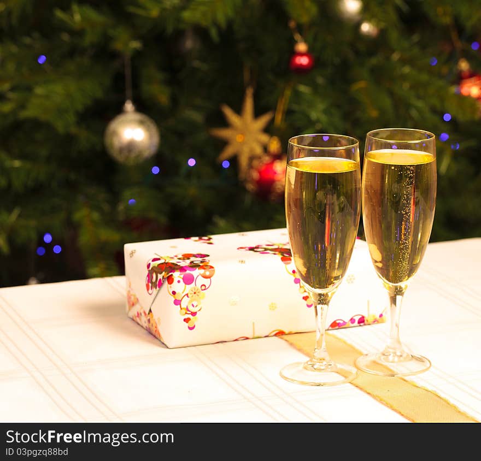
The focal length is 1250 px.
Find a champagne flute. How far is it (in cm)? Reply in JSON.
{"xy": [322, 235], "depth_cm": 94.8}
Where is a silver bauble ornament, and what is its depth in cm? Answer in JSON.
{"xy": [131, 136], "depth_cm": 158.5}
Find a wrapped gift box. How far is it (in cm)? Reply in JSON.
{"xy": [238, 289], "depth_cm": 103.1}
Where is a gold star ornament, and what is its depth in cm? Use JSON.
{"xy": [243, 134], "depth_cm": 171.0}
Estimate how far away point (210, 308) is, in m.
1.026
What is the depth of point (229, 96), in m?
1.795
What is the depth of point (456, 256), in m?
1.217
